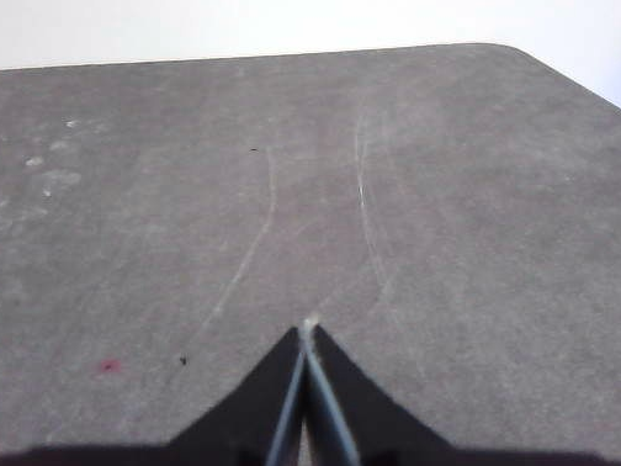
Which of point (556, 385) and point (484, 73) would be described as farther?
point (484, 73)

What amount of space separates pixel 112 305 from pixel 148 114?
299mm

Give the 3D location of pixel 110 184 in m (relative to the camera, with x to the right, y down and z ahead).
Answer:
(-0.159, -0.039, 0.441)

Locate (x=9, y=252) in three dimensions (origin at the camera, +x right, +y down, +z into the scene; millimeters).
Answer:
(-197, 12, 364)

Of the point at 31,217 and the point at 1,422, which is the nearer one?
the point at 1,422

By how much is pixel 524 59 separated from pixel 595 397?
0.56 meters

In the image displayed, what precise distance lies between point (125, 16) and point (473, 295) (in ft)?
1.85

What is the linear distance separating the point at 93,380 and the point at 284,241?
5.93 inches

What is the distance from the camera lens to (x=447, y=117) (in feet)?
1.81

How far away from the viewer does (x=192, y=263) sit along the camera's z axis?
35.4cm

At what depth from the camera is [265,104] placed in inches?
23.18

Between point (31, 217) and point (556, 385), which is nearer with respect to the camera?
point (556, 385)

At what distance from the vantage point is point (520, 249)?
1.202 feet

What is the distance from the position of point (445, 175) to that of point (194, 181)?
0.20 metres

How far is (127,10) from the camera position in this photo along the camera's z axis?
67.7 cm

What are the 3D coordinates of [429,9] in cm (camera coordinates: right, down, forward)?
(15.6, -29.4, 73.3)

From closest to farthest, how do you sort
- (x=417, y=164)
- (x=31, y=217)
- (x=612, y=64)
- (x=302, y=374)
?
(x=302, y=374)
(x=31, y=217)
(x=417, y=164)
(x=612, y=64)

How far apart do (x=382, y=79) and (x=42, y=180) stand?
391 millimetres

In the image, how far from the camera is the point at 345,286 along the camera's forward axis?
0.34 metres

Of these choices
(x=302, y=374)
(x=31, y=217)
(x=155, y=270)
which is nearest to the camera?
(x=302, y=374)

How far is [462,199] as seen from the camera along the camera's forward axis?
1.381 feet

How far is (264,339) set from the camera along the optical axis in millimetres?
298

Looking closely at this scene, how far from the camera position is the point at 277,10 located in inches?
27.72
